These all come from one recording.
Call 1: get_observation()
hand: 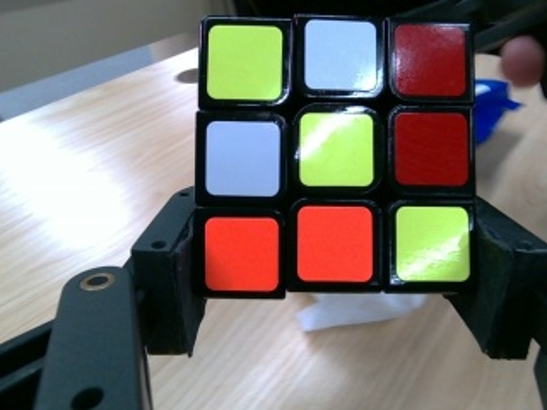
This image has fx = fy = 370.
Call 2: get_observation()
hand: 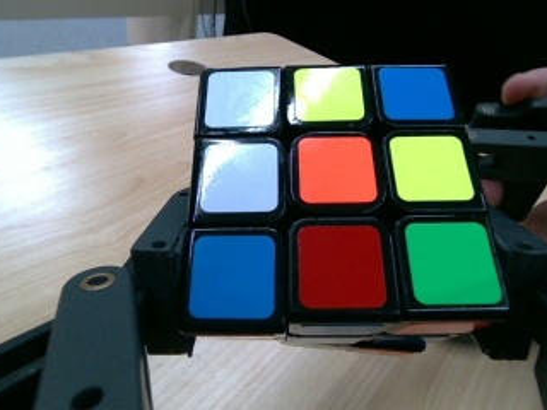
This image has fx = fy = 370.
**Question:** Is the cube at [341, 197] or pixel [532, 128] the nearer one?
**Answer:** The cube at [341, 197].

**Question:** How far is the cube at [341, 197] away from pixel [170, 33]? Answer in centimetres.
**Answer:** 203.5 centimetres.

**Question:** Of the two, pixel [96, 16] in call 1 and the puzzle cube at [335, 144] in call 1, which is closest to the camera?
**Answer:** The puzzle cube at [335, 144] in call 1.

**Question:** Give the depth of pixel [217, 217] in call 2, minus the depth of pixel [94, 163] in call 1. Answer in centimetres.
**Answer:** -25.0 centimetres.

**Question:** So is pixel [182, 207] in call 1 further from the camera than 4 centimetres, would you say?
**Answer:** Yes.

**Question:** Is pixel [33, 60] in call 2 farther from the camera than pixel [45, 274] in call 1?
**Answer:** Yes.

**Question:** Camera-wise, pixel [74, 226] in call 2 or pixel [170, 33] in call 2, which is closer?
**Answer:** Pixel [74, 226] in call 2.

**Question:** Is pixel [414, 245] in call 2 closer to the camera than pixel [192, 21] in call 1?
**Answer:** Yes.

